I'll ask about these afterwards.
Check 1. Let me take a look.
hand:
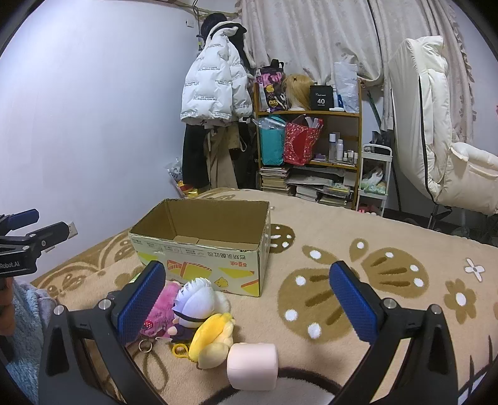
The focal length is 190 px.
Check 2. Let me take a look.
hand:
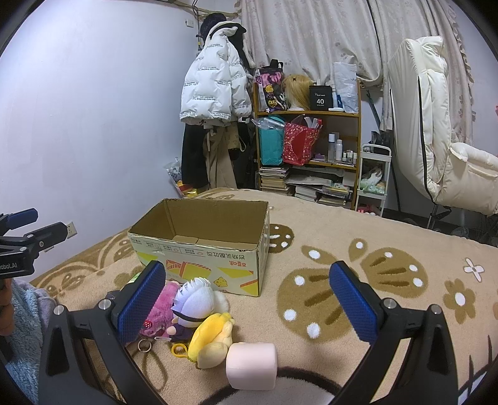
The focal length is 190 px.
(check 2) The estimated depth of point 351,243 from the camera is 411 mm.
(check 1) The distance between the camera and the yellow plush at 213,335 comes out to 179 mm.
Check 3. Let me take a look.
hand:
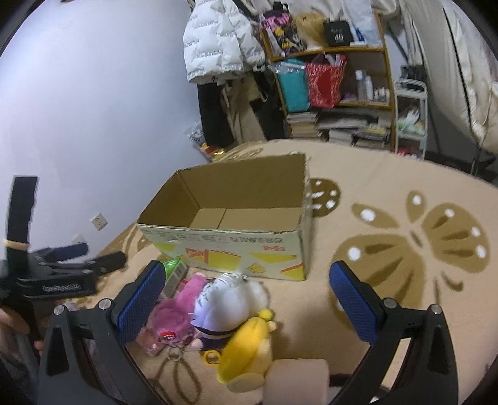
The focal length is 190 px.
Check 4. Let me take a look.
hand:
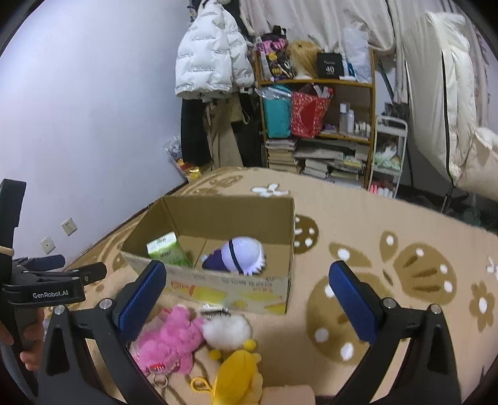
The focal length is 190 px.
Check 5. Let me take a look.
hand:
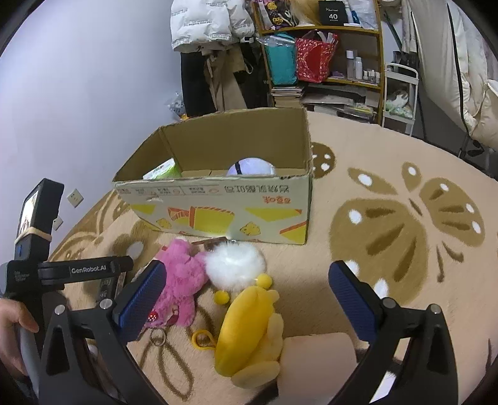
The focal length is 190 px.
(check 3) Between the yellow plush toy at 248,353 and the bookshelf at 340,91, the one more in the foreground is the yellow plush toy.
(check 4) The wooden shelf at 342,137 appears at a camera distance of 972 mm.
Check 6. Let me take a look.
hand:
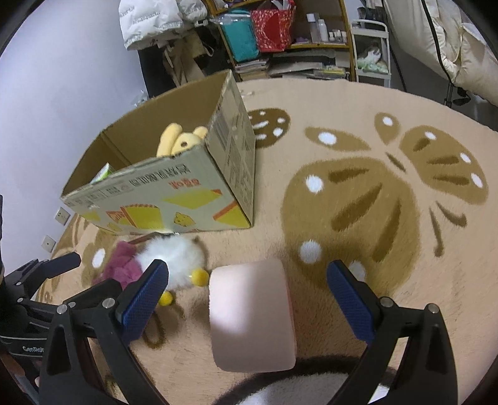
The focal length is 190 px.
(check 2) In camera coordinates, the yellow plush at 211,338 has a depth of 177 mm.
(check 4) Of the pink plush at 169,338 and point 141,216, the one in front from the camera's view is the pink plush at 169,338.
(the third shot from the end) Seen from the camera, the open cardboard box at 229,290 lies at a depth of 217 mm.
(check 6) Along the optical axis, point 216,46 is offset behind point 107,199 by 773 mm.
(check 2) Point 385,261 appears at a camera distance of 332 mm.
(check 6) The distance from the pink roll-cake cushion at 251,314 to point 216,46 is 1362 mm.
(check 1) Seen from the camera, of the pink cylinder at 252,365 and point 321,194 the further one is point 321,194.
